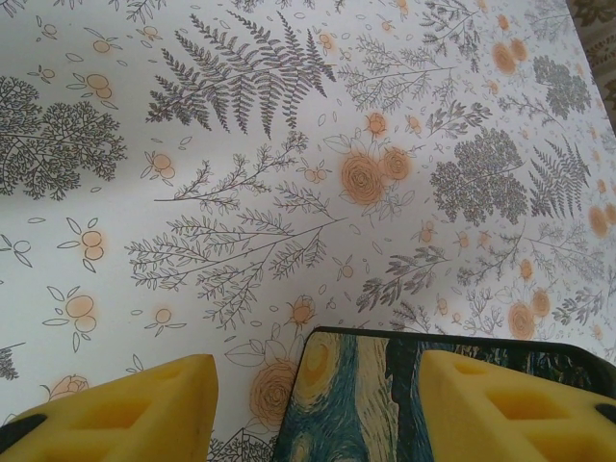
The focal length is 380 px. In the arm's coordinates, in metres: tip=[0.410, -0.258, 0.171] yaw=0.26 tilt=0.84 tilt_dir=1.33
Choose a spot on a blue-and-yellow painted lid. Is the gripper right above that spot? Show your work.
Blue-and-yellow painted lid: at (366, 395)
Going straight down, the gripper lands at: (196, 348)
Offset right in the picture: about 0.066 m
Offset up in the picture: about -0.021 m
Picture right, in the arm's axes = (cos(yaw), sin(yaw)) = (cos(0.26), sin(0.26)) = (0.966, 0.257)
Picture up, in the arm's axes = (-sin(yaw), cos(yaw)) = (-0.257, 0.966)
Move = offset right * picture right + offset up * picture up = 0.066 * (0.966, 0.257) + (-0.021) * (-0.257, 0.966) = (0.069, -0.003) m
New position = tip + move = (0.410, -0.258) + (0.069, -0.003) = (0.479, -0.261) m
Distance to move = sqrt(0.069^2 + (-0.003)^2) = 0.069 m
Lined up (within 0.02 m)? 0.069 >= 0.02, so no
